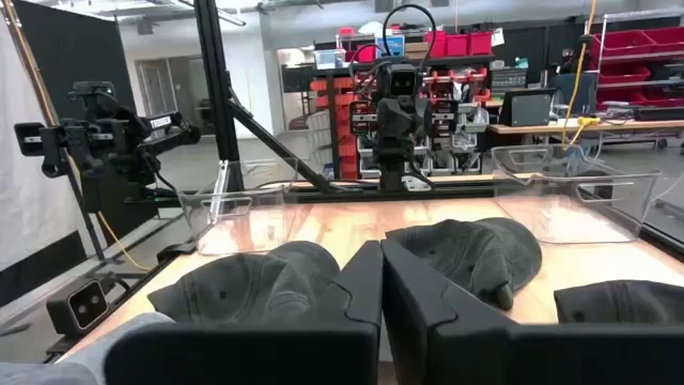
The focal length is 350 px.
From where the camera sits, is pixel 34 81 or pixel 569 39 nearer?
pixel 34 81

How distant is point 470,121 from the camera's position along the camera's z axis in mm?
2260

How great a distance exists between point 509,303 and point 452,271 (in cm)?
7.2

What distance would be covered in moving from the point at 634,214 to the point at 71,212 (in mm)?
3013

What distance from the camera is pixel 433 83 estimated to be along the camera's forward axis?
7.314 feet

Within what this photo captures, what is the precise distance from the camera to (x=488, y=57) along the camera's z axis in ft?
7.085

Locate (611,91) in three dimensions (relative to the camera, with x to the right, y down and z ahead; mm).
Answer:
(3418, -1303, 4267)

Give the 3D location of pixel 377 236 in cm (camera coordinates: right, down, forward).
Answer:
(5.9, 7.4, 58.6)

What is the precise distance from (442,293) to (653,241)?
59.2 centimetres

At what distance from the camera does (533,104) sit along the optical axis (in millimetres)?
2166

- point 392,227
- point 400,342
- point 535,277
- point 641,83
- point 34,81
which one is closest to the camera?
point 400,342

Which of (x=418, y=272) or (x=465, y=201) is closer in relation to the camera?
(x=418, y=272)

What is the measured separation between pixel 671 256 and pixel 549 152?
0.895ft

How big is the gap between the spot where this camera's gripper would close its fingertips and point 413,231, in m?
0.393

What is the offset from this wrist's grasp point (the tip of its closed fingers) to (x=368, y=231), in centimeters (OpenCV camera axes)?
(3.4, 4.9, 49.9)

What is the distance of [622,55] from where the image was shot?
13.934 feet

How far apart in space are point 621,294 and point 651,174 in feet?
0.853

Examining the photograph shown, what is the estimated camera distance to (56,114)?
2.122 meters

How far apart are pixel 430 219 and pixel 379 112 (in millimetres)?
223

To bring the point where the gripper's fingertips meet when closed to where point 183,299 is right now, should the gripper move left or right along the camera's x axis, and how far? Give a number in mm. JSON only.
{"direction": "left", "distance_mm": 190}

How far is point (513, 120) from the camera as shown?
2.192 meters

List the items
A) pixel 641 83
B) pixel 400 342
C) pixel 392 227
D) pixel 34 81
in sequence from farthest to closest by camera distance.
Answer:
pixel 641 83
pixel 34 81
pixel 392 227
pixel 400 342

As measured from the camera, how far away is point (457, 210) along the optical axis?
678 millimetres

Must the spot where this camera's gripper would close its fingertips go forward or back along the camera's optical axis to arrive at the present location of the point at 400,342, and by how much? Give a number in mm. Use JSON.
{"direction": "back", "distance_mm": 32}

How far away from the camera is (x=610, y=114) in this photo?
2.324 meters

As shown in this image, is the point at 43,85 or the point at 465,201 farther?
the point at 43,85

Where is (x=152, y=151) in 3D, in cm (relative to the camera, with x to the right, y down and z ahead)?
(-41.9, -9.3, 74.0)
